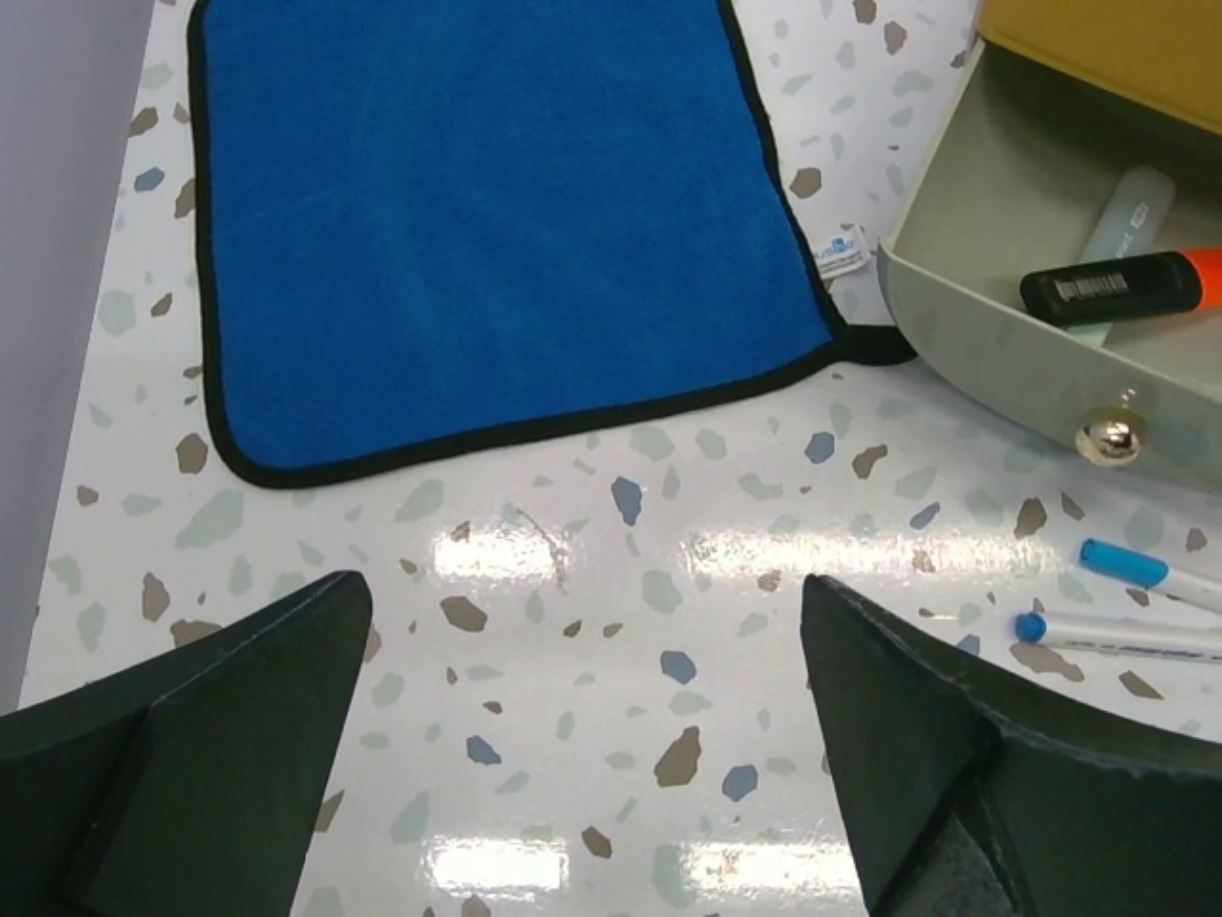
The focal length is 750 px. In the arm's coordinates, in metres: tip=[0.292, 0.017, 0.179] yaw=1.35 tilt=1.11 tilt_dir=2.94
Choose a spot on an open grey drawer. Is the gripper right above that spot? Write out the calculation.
Open grey drawer: at (993, 365)
Going straight down, the gripper lands at: (611, 629)
Gap right in the image ≈ 0.148 m
Gap up in the image ≈ 0.096 m
Image right, in the arm's axes = (cos(yaw), sin(yaw)) = (cos(1.35), sin(1.35)) = (0.219, 0.976)
Image up, in the arm's axes = (-sin(yaw), cos(yaw)) = (-0.976, 0.219)
Move = gap right * image right + gap up * image up = 0.148 * (0.219, 0.976) + 0.096 * (-0.976, 0.219) = (-0.061, 0.165) m
Goal = tip + move = (0.292, 0.017) + (-0.061, 0.165) = (0.231, 0.182) m
Length of the move = sqrt((-0.061)^2 + 0.165^2) = 0.176 m
Lined up (within 0.02 m)? 0.176 >= 0.02, so no
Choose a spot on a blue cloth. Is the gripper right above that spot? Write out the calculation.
Blue cloth: at (499, 213)
Going straight down, the gripper lands at: (611, 629)
Gap right in the image ≈ -0.054 m
Gap up in the image ≈ 0.195 m
Image right, in the arm's axes = (cos(yaw), sin(yaw)) = (cos(1.35), sin(1.35)) = (0.219, 0.976)
Image up, in the arm's axes = (-sin(yaw), cos(yaw)) = (-0.976, 0.219)
Move = gap right * image right + gap up * image up = -0.054 * (0.219, 0.976) + 0.195 * (-0.976, 0.219) = (-0.202, -0.010) m
Goal = tip + move = (0.292, 0.017) + (-0.202, -0.010) = (0.090, 0.007) m
Length of the move = sqrt((-0.202)^2 + (-0.010)^2) = 0.202 m
Lined up (within 0.02 m)? 0.202 >= 0.02, so no
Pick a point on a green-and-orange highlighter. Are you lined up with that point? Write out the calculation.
Green-and-orange highlighter: at (1117, 287)
Going straight down, the gripper lands at: (611, 629)
Gap right in the image ≈ 0.204 m
Gap up in the image ≈ 0.130 m
Image right, in the arm's axes = (cos(yaw), sin(yaw)) = (cos(1.35), sin(1.35)) = (0.219, 0.976)
Image up, in the arm's axes = (-sin(yaw), cos(yaw)) = (-0.976, 0.219)
Move = gap right * image right + gap up * image up = 0.204 * (0.219, 0.976) + 0.130 * (-0.976, 0.219) = (-0.082, 0.228) m
Goal = tip + move = (0.292, 0.017) + (-0.082, 0.228) = (0.210, 0.245) m
Length of the move = sqrt((-0.082)^2 + 0.228^2) = 0.242 m
Lined up (within 0.02 m)? 0.242 >= 0.02, so no
